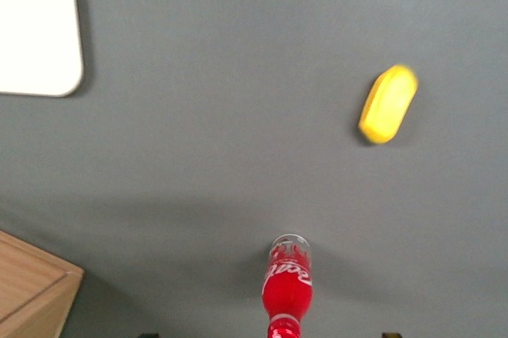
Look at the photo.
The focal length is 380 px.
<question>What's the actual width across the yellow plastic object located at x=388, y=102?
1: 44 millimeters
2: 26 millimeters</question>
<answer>1</answer>
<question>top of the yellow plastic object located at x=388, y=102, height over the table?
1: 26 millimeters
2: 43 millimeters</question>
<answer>2</answer>
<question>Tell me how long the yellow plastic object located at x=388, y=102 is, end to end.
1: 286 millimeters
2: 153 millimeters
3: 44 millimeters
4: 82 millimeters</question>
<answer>4</answer>
